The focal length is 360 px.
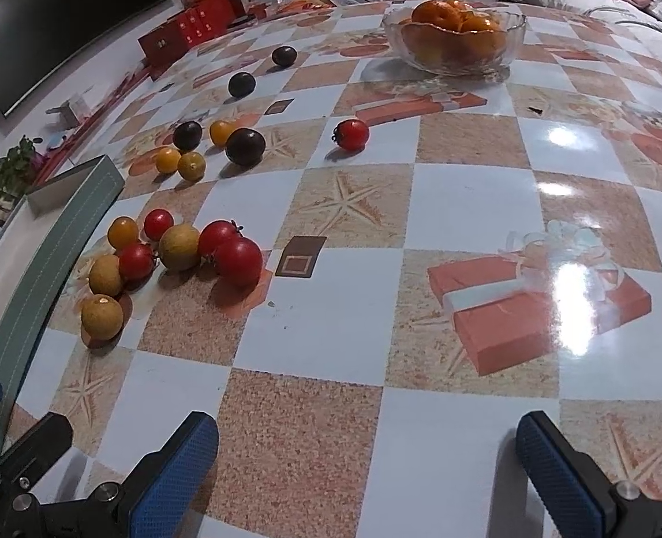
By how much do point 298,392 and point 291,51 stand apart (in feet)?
1.17

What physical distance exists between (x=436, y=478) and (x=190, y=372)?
0.371 ft

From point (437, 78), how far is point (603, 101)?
0.14 meters

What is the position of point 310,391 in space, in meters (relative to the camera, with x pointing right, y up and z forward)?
(-0.008, -0.046, 0.128)

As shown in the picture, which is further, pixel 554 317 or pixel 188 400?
pixel 188 400

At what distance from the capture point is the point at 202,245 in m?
0.17

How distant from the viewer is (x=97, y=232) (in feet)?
0.81

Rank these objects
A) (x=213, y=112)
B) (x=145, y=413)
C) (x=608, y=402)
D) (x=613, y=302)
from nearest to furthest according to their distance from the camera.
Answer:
(x=608, y=402) → (x=613, y=302) → (x=145, y=413) → (x=213, y=112)

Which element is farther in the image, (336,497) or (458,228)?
(458,228)

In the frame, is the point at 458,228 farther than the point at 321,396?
Yes

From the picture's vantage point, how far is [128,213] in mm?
248

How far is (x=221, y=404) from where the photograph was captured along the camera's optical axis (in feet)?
0.44

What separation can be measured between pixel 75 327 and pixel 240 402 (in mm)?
150

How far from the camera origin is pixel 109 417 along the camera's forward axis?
14.3 centimetres

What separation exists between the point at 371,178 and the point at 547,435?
0.15 metres

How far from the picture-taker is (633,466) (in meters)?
0.07

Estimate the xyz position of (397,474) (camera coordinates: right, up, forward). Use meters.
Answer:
(0.021, -0.068, 0.102)

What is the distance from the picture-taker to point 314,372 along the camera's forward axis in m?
0.13

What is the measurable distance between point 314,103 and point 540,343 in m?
0.24

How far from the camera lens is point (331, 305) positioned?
148 mm

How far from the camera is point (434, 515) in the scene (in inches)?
3.52

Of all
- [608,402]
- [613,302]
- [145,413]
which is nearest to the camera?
[608,402]

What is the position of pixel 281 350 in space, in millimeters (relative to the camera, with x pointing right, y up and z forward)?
(-20, -33, 142)
